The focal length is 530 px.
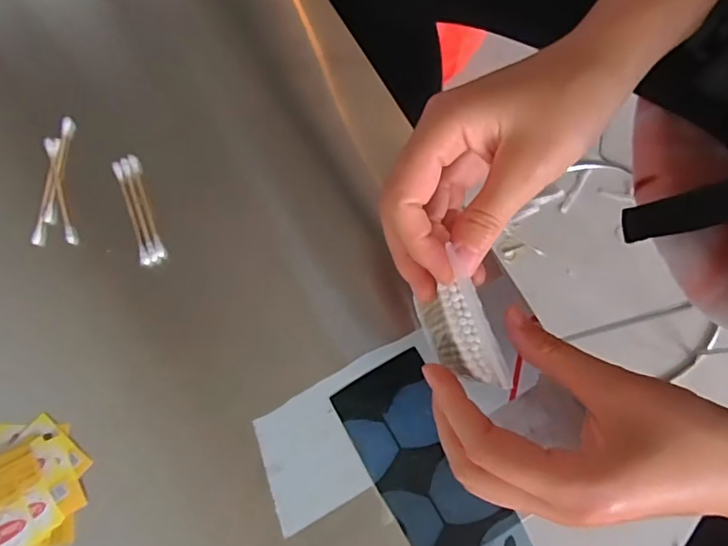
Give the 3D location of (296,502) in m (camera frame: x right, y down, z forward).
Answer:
(-0.039, 0.132, 0.304)

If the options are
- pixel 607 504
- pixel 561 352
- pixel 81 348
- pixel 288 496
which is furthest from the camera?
pixel 81 348

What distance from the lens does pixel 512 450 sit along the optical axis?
22.2cm

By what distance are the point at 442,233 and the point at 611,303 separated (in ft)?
2.02

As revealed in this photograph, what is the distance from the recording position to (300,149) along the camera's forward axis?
2.097 feet

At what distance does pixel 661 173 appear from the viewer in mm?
375

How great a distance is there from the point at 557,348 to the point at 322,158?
460 mm

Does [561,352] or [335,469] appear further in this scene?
[335,469]

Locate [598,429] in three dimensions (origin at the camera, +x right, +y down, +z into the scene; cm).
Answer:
(9.8, 6.5, 22.1)

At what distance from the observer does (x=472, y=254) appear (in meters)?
0.24

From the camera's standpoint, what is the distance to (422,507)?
12.01 inches

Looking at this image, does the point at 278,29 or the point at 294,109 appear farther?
the point at 294,109

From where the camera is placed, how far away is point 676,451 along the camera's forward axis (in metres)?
0.21

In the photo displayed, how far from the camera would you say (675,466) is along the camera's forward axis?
0.21 m

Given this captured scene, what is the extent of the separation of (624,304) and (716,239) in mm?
457

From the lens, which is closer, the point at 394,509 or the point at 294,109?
the point at 394,509

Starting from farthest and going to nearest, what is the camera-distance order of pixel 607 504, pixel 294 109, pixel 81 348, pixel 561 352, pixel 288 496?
1. pixel 294 109
2. pixel 81 348
3. pixel 288 496
4. pixel 561 352
5. pixel 607 504

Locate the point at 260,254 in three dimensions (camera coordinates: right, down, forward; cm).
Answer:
(-12.3, -2.2, 63.4)

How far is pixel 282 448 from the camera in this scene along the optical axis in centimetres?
31.3

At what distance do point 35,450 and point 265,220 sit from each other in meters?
0.38

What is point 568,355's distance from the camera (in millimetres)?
240

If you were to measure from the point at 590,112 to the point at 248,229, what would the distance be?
0.47m

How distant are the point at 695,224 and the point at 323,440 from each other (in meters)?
0.27
